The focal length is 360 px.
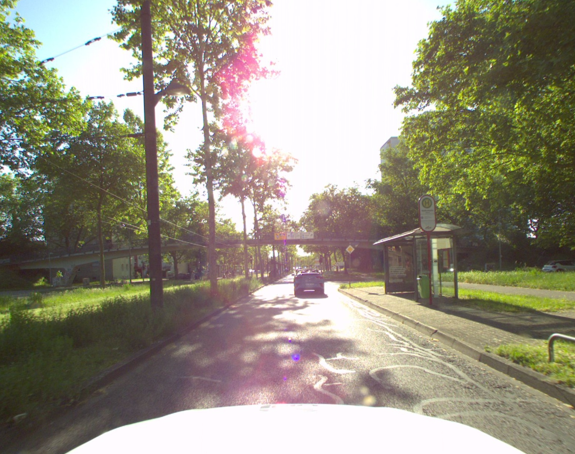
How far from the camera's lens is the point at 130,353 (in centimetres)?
587

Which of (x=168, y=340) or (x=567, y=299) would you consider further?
(x=567, y=299)

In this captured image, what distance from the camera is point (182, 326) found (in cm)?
868

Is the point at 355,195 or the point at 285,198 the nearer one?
the point at 285,198

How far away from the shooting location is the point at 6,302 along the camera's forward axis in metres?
16.2

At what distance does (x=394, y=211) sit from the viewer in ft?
186

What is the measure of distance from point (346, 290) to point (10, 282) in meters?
45.2

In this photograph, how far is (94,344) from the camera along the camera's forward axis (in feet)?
22.3

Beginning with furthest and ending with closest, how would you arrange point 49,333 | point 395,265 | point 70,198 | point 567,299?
1. point 70,198
2. point 395,265
3. point 567,299
4. point 49,333

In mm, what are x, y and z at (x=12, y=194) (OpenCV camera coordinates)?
(-41310, -4775, 54684)

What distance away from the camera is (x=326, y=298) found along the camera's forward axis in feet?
57.1

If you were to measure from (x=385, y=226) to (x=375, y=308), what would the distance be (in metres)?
46.3

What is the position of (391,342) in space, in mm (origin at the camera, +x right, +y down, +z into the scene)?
(2075, 2257, 6946)

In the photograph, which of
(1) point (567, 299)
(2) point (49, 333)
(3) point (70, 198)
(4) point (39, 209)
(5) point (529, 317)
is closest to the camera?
(2) point (49, 333)

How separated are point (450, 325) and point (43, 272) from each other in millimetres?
65753

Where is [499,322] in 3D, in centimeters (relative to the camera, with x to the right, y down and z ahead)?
(461, 205, 767)

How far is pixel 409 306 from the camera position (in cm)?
1139

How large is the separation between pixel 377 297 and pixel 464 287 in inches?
184

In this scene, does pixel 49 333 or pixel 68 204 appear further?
pixel 68 204

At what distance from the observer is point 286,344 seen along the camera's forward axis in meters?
6.87

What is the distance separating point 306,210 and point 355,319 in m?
58.2

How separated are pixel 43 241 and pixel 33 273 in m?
6.12

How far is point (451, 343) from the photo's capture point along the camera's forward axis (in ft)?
21.6
